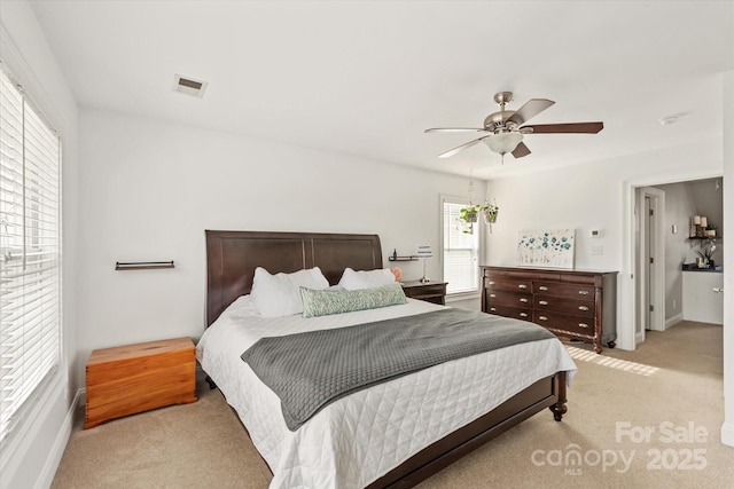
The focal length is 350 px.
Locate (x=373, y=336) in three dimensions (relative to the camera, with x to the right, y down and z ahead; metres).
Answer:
(0.04, 0.63, 2.39)

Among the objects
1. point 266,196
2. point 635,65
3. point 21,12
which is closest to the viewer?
point 21,12

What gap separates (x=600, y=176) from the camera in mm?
4602

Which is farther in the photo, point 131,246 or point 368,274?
point 368,274

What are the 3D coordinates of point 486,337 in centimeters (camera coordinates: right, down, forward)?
(79, 61, 231)

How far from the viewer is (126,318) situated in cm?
303

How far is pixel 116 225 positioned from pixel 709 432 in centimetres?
483

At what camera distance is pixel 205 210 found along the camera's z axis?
11.2 ft

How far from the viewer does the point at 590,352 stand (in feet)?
14.0

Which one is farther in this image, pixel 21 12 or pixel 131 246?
pixel 131 246

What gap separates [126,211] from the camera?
3.04m

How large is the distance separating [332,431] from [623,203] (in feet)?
15.3

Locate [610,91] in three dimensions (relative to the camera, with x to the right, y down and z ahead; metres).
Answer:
(1.79, -1.13, 2.57)

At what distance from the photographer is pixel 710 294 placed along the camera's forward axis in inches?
224

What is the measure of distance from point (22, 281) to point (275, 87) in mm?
1865

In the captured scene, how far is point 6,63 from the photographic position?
1.41 m

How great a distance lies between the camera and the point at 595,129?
7.58 feet

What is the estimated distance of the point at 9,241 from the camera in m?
1.57

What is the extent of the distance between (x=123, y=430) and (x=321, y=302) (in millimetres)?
1676

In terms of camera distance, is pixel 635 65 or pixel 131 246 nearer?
pixel 635 65

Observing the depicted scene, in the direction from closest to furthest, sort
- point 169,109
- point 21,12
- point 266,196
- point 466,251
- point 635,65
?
point 21,12 < point 635,65 < point 169,109 < point 266,196 < point 466,251

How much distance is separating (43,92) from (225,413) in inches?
94.4

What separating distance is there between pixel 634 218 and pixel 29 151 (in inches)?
228
